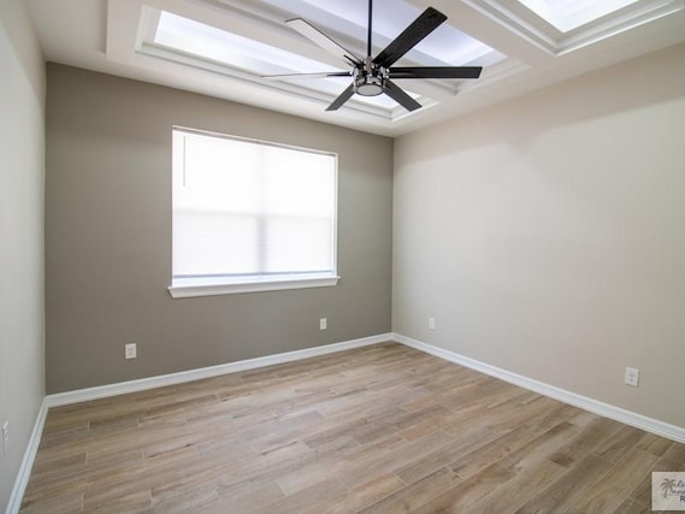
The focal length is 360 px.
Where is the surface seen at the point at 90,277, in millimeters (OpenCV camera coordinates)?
(-1985, 162, 2965)

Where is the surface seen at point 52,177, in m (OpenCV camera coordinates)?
(-2.16, -0.59, 2.81)

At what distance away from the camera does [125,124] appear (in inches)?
120

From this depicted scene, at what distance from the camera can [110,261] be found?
303 centimetres

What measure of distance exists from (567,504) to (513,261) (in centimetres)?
201

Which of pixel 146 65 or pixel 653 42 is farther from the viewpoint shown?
pixel 146 65

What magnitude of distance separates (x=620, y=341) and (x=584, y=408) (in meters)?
0.61

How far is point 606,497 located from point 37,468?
3.09m

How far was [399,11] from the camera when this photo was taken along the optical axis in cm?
239

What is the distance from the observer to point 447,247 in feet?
13.1

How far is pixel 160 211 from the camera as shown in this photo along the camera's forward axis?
322 cm

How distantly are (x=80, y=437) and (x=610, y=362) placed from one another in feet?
12.4

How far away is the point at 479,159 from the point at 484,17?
5.53 feet

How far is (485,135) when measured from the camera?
3.53 m

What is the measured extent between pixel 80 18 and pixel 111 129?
2.93ft

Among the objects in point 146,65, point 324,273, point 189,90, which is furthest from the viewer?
point 324,273

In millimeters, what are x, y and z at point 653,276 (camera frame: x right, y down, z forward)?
(2169, 134, 2459)

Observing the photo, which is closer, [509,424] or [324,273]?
[509,424]

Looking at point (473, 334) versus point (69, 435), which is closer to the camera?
point (69, 435)

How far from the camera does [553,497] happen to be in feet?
6.03

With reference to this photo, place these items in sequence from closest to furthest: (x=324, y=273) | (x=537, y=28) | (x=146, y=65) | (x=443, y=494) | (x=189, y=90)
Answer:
(x=443, y=494)
(x=537, y=28)
(x=146, y=65)
(x=189, y=90)
(x=324, y=273)

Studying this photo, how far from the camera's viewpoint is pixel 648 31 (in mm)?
2175

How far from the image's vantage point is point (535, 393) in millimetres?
3104
